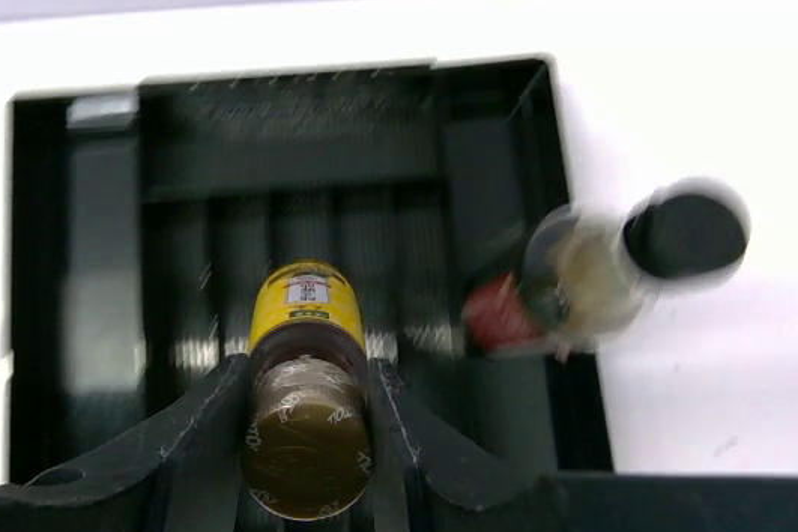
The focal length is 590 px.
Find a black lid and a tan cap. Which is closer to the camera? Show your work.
Black lid: pixel (686, 236), depth: about 18.5 cm
Tan cap: pixel (308, 442), depth: about 12.6 cm
Comparison: 12.6 < 18.5
Closer: tan cap
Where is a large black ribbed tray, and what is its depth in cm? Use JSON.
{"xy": [161, 194], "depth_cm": 41.8}
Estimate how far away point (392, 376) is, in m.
0.129
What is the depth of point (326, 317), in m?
0.153
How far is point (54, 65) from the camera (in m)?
0.460
